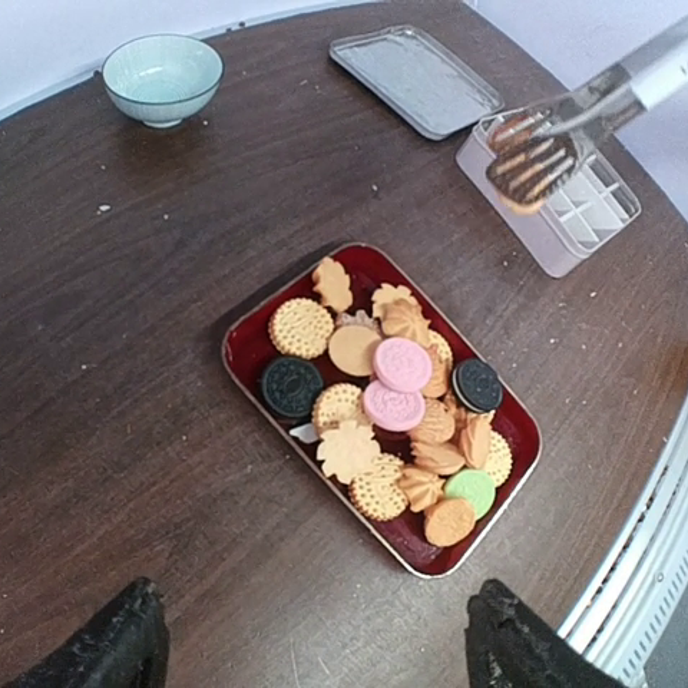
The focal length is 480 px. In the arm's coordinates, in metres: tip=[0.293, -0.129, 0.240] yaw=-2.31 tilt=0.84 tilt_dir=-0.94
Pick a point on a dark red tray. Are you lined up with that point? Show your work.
Dark red tray: pixel (250, 350)
Where the gripper would land if lowered straight down: (242, 566)
Error right in the picture: about -0.001 m
Error up in the picture: about 0.154 m
Picture right, in the arm's axes = (cos(yaw), sin(yaw)) = (cos(-2.31), sin(-2.31)) = (-0.674, -0.739)
Picture up, in the arm's axes = (-sin(yaw), cos(yaw)) = (0.739, -0.674)
Move = error right * picture right + error up * picture up = -0.001 * (-0.674, -0.739) + 0.154 * (0.739, -0.674) = (0.114, -0.103) m
New position = tip + move = (0.293, -0.129) + (0.114, -0.103) = (0.407, -0.232) m
Length of the move = sqrt(0.114^2 + (-0.103)^2) = 0.154 m
Lined up (within 0.02 m)? 0.154 >= 0.02, so no
